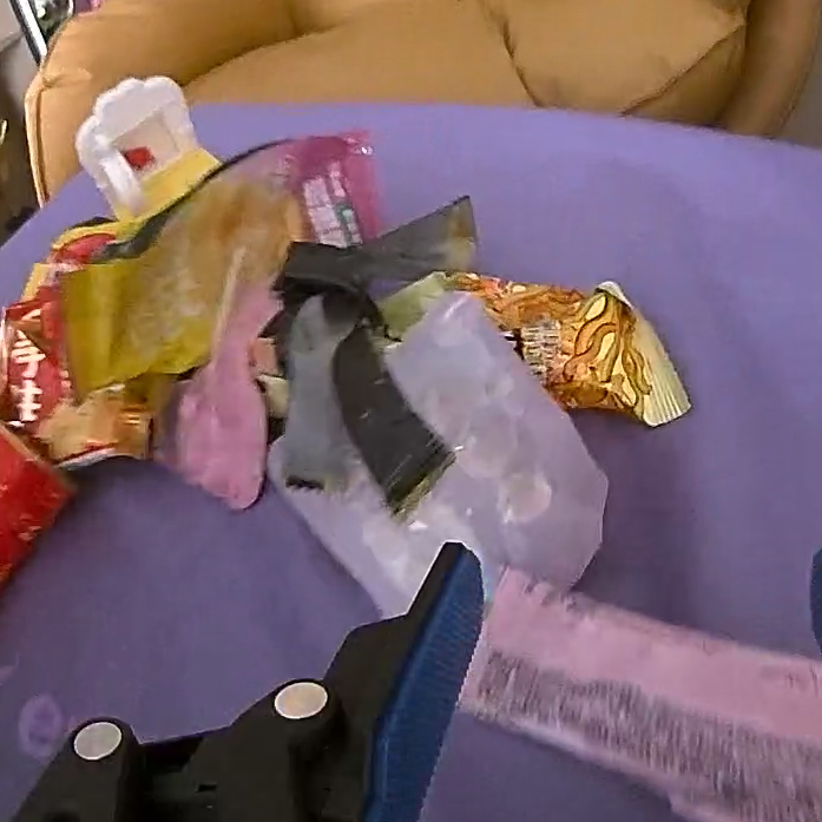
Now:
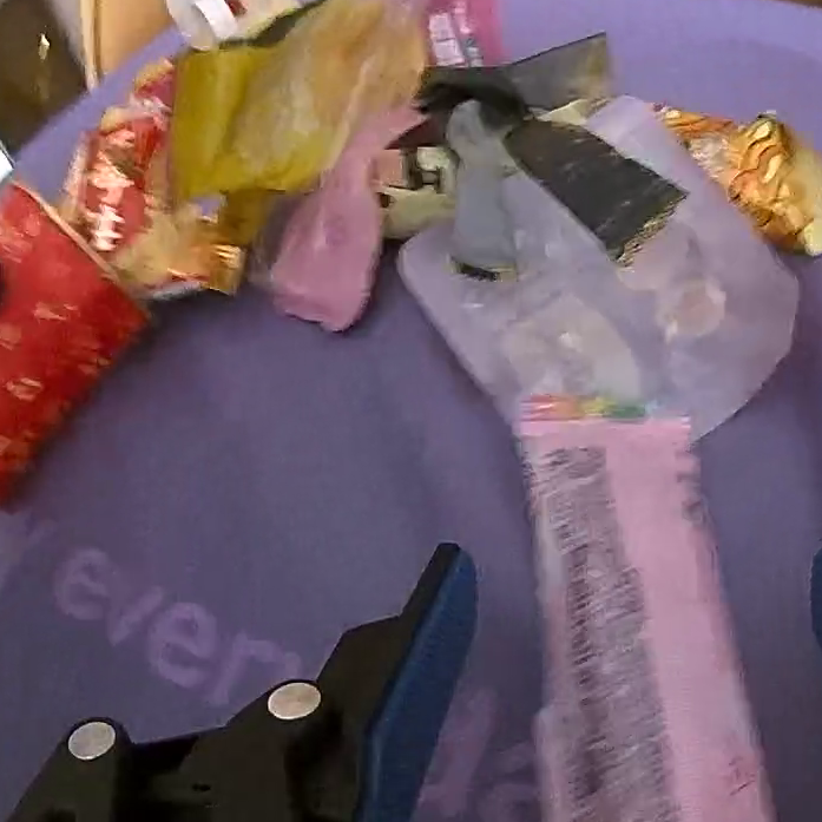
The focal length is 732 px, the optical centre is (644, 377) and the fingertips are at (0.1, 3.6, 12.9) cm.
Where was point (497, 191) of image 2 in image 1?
[325, 402]
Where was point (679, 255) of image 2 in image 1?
[510, 449]
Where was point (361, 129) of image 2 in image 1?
[239, 310]
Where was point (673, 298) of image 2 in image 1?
[508, 487]
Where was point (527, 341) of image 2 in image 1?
[381, 529]
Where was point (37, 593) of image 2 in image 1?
[0, 732]
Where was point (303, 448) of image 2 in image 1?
[205, 614]
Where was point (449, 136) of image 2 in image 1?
[293, 339]
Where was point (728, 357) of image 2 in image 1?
[553, 542]
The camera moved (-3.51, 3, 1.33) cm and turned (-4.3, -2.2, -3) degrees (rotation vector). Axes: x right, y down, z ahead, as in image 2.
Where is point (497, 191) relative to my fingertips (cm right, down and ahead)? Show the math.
Match in image 1: (325, 402)
Lens distortion: large, but it mostly cancels out here
With the camera's turn undone = (325, 402) rotated by (4.3, 2.2, 3) degrees = (358, 331)
Parallax in y = 331 - 191 = 140 px
Pixels from centre = 331 - 377 = -46 px
Depth = (focal length * move down - pixels from centre * move ahead) / parallax = (732 * 3 - (-46) * 1.33) / 140 = (2196 - (-61.18)) / 140 = 2257.18 / 140 = 16.1 cm
Right of the camera: about -3.4 cm
Down from the camera: about -4.2 cm
From the fingertips = (right, down, depth) - fingertips = (-3.4, -4.2, 16.1) - (0.1, 3.6, 12.9) = (-3.5, -7.8, 3.2) cm
Between the fingers? no
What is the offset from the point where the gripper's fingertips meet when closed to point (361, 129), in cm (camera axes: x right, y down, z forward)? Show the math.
Match in image 1: (239, 310)
Lens distortion: too large to triangulate
Depth: about 19.3 cm
Right of the camera: about -8.2 cm
Down from the camera: about -7.2 cm
From the fingertips = (right, down, depth) - fingertips = (-8.2, -7.2, 19.3) - (0.1, 3.6, 12.9) = (-8.3, -10.8, 6.4) cm
Between the fingers? no
